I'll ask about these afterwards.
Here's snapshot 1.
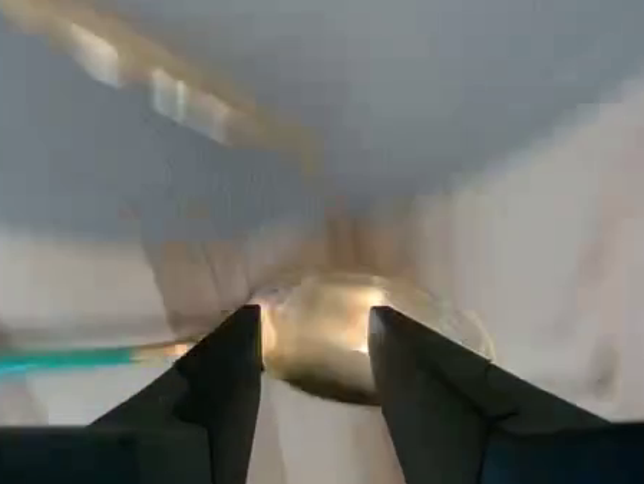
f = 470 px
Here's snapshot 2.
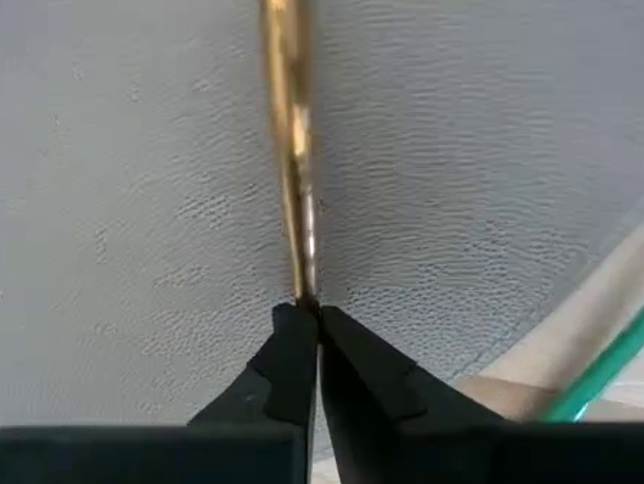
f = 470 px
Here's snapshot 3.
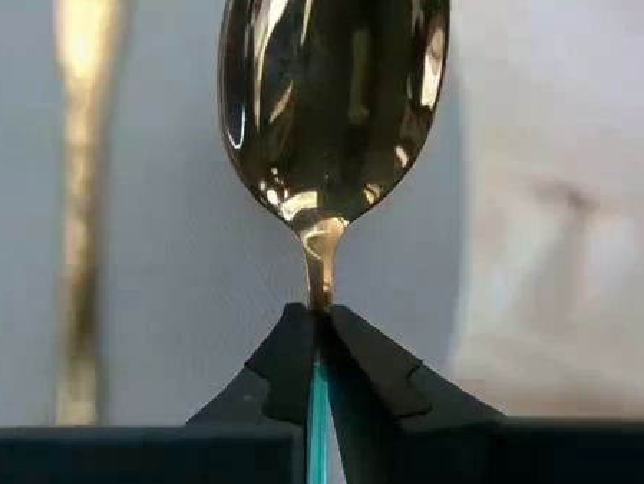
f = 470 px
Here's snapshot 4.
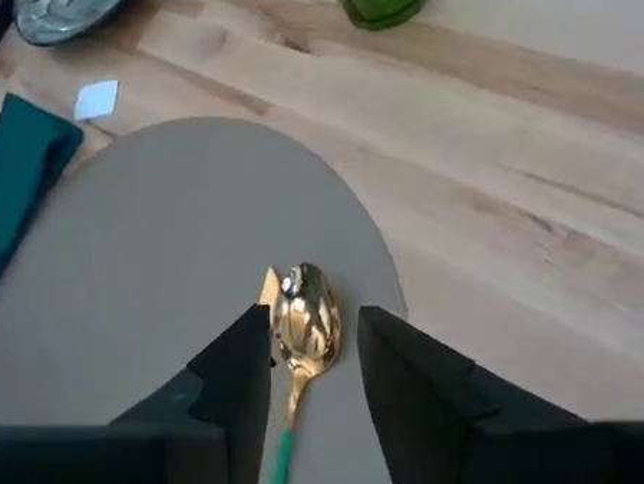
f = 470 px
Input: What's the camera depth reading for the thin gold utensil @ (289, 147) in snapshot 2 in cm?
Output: 10.3 cm or so.
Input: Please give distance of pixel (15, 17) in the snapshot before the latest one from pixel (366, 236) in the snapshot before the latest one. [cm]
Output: Approximately 10.2 cm.
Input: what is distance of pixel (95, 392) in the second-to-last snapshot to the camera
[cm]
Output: The depth is 11.7 cm.
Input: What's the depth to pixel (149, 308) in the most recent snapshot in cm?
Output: Roughly 32.3 cm.
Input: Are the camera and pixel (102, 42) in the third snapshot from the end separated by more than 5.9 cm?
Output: Yes.
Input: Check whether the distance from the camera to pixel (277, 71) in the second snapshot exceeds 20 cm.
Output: No.
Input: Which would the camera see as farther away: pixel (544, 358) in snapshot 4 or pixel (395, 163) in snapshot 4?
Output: Pixel (395, 163) in snapshot 4 is the more distant one.
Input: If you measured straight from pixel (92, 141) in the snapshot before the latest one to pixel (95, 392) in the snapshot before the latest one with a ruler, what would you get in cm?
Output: About 6.5 cm apart.
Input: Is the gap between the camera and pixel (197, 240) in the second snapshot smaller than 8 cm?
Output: No.
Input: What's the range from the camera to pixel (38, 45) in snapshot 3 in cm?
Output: It's about 10.6 cm away.
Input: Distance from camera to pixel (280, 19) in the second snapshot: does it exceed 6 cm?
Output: Yes.
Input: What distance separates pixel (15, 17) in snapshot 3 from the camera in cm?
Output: Around 10.5 cm.
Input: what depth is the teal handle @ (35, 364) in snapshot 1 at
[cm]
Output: About 12.5 cm.
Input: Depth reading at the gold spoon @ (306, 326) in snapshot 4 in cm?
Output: Its depth is about 25.5 cm.
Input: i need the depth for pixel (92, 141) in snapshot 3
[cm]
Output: About 11.1 cm from the camera.
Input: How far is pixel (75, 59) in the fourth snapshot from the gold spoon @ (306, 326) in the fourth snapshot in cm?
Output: It comes to 38.4 cm.
